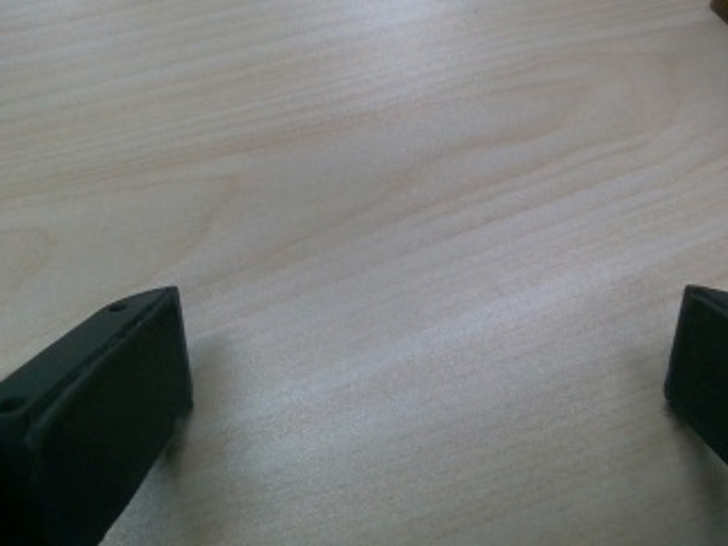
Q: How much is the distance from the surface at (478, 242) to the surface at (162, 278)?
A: 2.9 inches
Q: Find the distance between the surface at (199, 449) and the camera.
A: 3.8 inches
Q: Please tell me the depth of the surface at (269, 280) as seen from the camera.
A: 4.4 inches
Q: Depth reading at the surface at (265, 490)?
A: 3.6 inches
